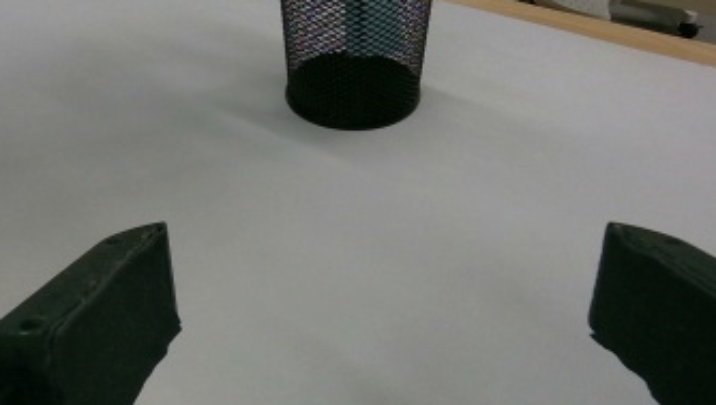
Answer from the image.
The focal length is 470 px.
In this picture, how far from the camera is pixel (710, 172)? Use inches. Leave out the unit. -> 9.6
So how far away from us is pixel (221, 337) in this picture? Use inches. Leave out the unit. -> 6.6
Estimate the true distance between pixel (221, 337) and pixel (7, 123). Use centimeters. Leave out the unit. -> 20.6
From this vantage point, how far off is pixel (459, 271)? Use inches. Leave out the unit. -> 7.6
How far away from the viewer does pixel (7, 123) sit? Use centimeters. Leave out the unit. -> 26.3
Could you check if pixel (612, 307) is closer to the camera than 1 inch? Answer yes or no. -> No.
